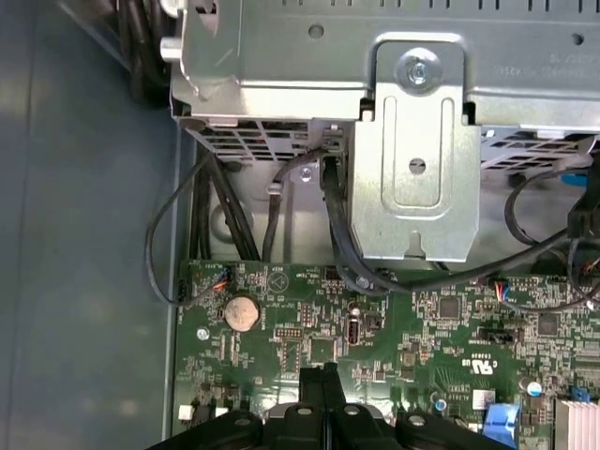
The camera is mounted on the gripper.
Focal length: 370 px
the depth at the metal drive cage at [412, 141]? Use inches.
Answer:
About 6 inches from the camera.
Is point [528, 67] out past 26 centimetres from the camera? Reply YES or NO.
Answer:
NO.
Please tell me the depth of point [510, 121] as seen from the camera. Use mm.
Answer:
It's roughly 143 millimetres from the lens.
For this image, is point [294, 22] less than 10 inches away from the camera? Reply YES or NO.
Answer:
YES.
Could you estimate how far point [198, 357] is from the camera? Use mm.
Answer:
Depth: 224 millimetres.
